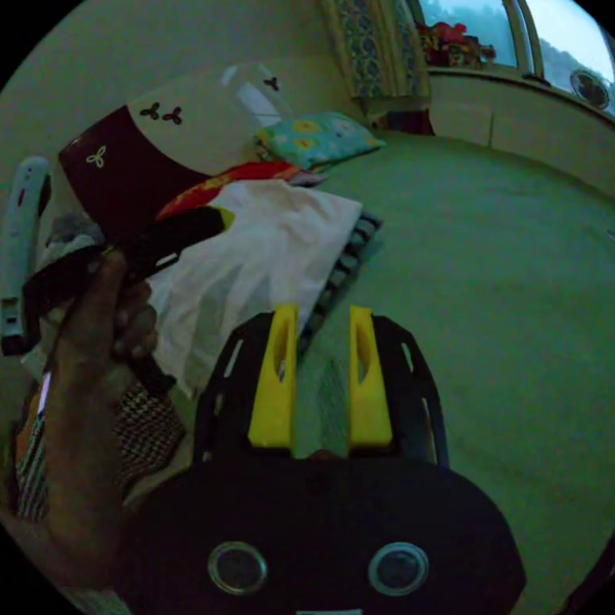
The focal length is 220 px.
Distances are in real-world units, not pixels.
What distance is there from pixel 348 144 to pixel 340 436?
1389 mm

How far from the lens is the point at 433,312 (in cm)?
38.8

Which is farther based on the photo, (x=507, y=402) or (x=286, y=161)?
(x=286, y=161)

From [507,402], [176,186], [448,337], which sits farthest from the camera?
[176,186]

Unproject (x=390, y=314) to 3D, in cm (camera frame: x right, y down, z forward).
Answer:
(16.3, 1.2, 41.7)

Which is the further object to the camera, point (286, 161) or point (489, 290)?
point (286, 161)

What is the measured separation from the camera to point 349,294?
1.569 feet

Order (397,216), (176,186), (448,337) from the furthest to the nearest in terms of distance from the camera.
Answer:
(176,186) → (397,216) → (448,337)

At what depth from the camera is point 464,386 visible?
11.36 inches

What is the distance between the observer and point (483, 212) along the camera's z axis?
1.756ft

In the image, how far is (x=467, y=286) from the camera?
1.273 ft

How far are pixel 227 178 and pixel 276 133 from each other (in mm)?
415

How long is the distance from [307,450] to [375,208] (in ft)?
2.323

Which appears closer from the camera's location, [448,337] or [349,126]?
[448,337]

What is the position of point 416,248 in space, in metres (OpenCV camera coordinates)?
(0.271, -0.150, 0.502)

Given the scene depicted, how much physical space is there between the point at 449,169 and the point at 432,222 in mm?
534

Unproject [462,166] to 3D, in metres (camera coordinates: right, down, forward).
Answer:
(0.733, -0.697, 0.781)

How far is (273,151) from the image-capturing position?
1.054 metres

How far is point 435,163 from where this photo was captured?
842mm

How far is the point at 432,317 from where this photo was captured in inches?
15.11

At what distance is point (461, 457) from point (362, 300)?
0.344 m

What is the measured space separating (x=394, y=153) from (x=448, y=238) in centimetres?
86.5

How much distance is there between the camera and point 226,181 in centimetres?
92.2
